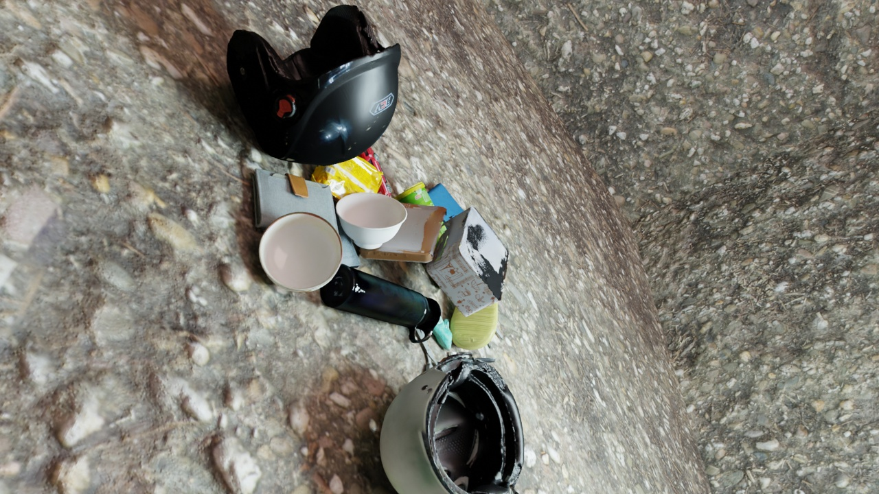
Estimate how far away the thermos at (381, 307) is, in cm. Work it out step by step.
Opposite edges: (328, 283), (438, 322)
Physical size parallel to the image plane ≈ 19.1 cm
Size in pixels = √((438 - 328)² + (322 - 283)²) = 117 px
Focal length ≈ 630 px
Distance = focal length × physical size / size in pixels = 630 × 19.1 / 117 = 102.8 cm
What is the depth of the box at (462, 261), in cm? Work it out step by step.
Opposite edges: (446, 230), (501, 299)
Physical size parallel to the image plane ≈ 16.1 cm
Size in pixels = √((501 - 446)² + (299 - 230)²) = 88 px
Distance = focal length × physical size / size in pixels = 630 × 16.1 / 88 = 115.3 cm
